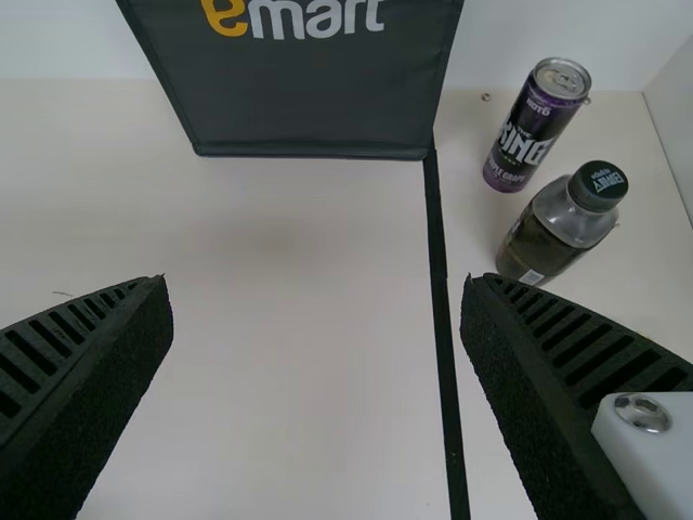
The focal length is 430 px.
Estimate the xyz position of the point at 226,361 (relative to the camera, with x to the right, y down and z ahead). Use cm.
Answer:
(-12.1, 10.3, 42.8)

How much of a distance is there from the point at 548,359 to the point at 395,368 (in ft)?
1.183

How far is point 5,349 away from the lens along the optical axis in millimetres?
78

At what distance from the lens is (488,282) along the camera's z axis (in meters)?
0.106

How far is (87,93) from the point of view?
57.8 centimetres

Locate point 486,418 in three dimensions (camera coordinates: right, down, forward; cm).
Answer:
(13.5, 15.4, 40.9)

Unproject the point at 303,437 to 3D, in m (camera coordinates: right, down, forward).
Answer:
(-0.041, 0.167, 0.399)

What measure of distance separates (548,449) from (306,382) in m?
0.371

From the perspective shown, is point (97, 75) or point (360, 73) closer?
point (360, 73)

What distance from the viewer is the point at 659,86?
1.854 ft

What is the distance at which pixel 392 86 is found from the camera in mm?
434

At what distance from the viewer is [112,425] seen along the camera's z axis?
8.4cm

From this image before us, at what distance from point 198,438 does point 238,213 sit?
24.5cm

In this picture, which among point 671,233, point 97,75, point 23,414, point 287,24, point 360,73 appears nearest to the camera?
point 23,414

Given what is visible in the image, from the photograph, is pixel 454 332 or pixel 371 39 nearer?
pixel 371 39

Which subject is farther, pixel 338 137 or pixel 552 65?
pixel 338 137

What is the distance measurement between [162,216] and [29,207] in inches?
6.36

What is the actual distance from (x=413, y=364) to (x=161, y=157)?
0.395 m

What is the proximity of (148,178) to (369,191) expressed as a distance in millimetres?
272

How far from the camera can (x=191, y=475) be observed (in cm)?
38.4

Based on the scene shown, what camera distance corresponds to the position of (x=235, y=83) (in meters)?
0.423

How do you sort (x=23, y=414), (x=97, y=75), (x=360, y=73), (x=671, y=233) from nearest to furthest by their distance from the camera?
(x=23, y=414), (x=360, y=73), (x=671, y=233), (x=97, y=75)

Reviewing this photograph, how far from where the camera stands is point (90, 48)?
54.8 centimetres
